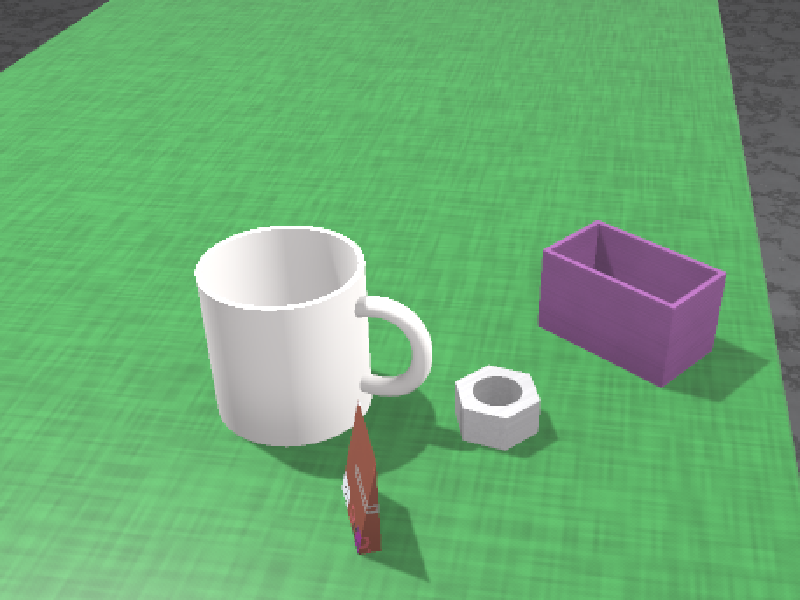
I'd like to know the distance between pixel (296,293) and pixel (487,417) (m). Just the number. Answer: 0.128
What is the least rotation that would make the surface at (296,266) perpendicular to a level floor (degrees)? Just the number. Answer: 0
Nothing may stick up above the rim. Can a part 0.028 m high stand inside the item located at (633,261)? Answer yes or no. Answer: yes
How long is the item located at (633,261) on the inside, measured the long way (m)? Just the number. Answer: 0.080
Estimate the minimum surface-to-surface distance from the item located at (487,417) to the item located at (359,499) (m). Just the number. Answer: 0.057
